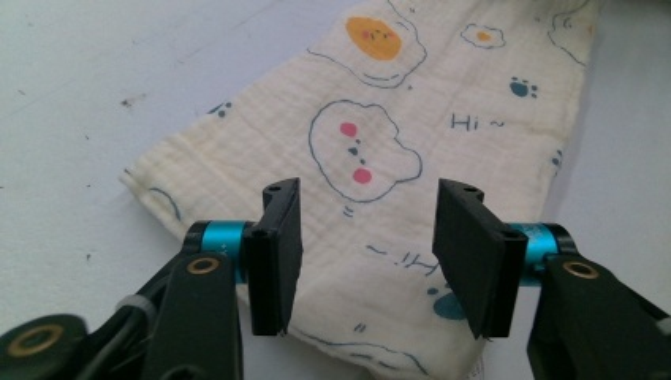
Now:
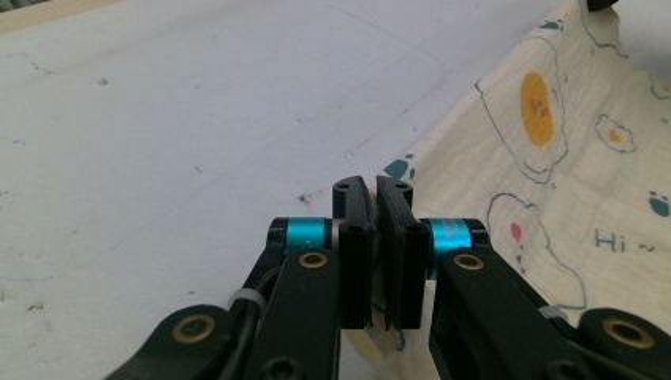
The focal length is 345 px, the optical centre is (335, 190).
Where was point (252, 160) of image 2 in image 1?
[80, 79]
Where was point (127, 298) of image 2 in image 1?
out of view
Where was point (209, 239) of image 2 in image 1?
[25, 144]
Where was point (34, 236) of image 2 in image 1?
out of view
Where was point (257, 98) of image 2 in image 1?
[93, 29]
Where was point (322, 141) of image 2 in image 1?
[153, 56]
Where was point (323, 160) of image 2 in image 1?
[152, 71]
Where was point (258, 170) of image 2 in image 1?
[85, 85]
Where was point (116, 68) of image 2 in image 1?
out of view
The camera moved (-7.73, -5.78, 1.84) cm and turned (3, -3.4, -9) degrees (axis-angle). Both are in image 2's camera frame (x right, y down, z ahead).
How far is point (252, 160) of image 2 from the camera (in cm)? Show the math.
Same point in image 1: (80, 79)
Lens distortion: small
Without the rotation = (80, 79) rotated by (-3, 3.4, 9) degrees = (132, 68)
Disparity in x = 132 - 252 = -120 px
Pixels from centre = 132 - 335 = -203 px
Depth = (focal length · move right - pixels from centre · move ahead) / disparity = (345 · (-7.73) - (-203) · 1.84) / (-120) = (-2666.85 - (-373.52)) / (-120) = -2293.33 / (-120) = 19.1 cm
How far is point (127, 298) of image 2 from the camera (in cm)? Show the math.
Same point in image 1: out of view, so can't triangulate
Estimated depth ≈ 13.6 cm
